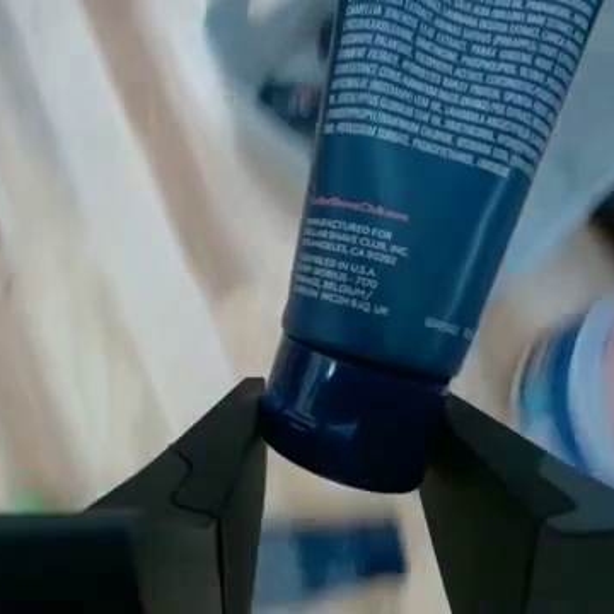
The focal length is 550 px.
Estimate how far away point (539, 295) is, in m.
0.314
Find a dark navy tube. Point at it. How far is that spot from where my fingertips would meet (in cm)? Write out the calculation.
Where the fingertips would meet: at (342, 403), depth ≈ 10.9 cm
Dark navy tube: at (452, 69), depth ≈ 7.6 cm
Ahead = object depth − fingertip depth = 7.6 − 10.9 = -3.3 cm
Right of the fingertips ≈ 1.2 cm
Down from the fingertips ≈ -5.2 cm
Total distance = √(ahead² + right² + down²) = √((-3.3)² + 1.2² + (-5.2)²) = 6.3 cm
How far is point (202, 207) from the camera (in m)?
0.330
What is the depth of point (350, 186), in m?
0.081
